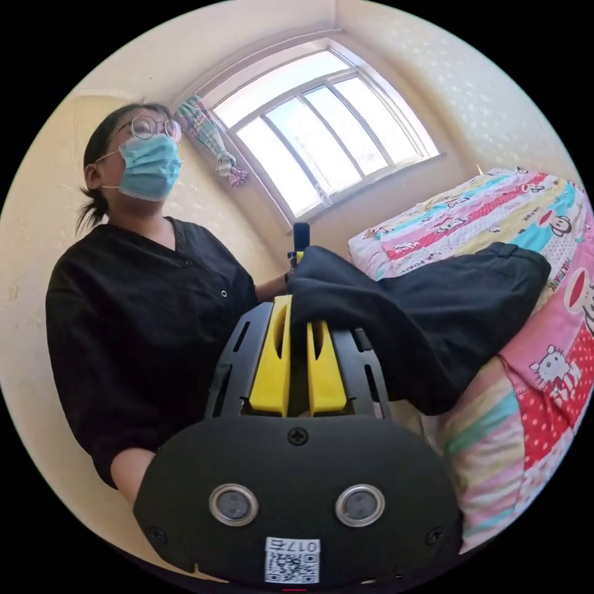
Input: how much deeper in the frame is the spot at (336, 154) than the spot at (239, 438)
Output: 51.2 inches
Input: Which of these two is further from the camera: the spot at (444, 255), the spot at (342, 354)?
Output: the spot at (444, 255)
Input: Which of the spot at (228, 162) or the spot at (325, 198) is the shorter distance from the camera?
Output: the spot at (228, 162)
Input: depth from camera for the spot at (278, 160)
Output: 56.1 inches
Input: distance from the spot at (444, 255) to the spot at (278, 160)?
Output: 70.2 inches
